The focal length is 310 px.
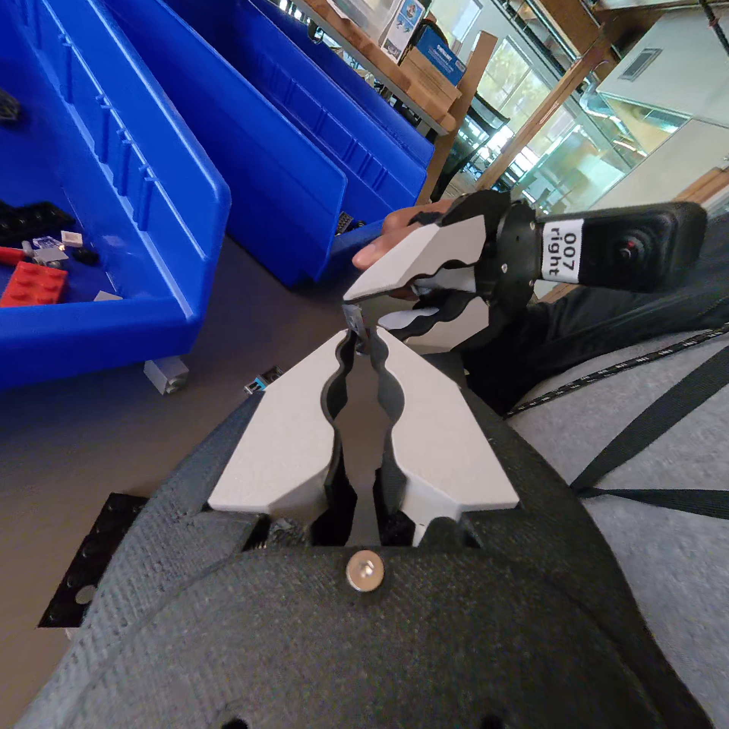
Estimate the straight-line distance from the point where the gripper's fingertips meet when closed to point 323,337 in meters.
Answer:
0.103

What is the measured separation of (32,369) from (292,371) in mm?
87

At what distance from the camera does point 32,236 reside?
158 mm

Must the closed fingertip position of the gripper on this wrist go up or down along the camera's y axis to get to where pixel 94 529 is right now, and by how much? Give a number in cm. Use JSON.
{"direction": "down", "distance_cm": 7.6}

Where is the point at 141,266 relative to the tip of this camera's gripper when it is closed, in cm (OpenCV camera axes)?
(-10.6, -3.0, -0.7)

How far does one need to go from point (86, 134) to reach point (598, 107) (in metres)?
6.825

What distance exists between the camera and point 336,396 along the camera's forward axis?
0.102m

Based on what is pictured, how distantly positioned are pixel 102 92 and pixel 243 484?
189 millimetres

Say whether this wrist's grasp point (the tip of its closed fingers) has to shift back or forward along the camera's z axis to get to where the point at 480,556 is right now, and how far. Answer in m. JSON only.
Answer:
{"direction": "back", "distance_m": 0.100}

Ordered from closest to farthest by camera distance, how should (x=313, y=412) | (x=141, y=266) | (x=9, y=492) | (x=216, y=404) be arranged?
1. (x=313, y=412)
2. (x=9, y=492)
3. (x=141, y=266)
4. (x=216, y=404)

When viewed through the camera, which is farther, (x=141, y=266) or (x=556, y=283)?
(x=556, y=283)

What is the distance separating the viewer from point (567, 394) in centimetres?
25.2

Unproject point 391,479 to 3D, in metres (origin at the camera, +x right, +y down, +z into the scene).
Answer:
(0.007, 0.029, 0.076)

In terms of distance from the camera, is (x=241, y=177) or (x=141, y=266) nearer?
(x=141, y=266)

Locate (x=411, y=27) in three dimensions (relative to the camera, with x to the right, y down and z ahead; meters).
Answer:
(0.155, -1.123, 1.019)

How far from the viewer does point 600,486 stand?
0.668 ft

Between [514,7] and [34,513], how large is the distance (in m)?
7.372

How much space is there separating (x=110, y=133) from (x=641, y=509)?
0.344m

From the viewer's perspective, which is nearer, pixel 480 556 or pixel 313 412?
pixel 480 556

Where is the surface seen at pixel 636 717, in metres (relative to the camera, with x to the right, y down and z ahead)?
(0.033, 0.043, 0.037)

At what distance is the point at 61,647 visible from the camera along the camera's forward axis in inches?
3.82

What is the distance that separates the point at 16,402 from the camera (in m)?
0.124

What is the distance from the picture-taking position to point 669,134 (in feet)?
12.039

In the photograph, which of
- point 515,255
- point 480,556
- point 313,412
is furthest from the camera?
point 515,255

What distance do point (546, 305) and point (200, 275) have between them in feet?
1.254

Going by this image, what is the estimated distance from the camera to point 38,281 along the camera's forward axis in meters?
0.141

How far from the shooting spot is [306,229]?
21.5 centimetres
